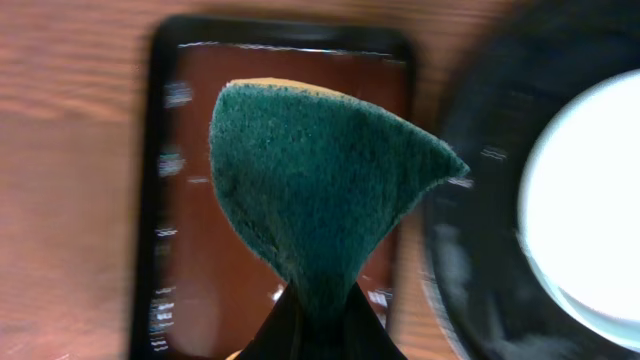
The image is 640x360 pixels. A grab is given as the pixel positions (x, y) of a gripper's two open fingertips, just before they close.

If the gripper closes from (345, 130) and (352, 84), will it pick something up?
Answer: No

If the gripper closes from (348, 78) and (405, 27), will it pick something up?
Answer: No

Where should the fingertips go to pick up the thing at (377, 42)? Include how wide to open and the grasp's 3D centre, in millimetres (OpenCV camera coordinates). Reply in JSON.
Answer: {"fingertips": [[359, 62], [370, 22]], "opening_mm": 29, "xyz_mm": [30, -100, 233]}

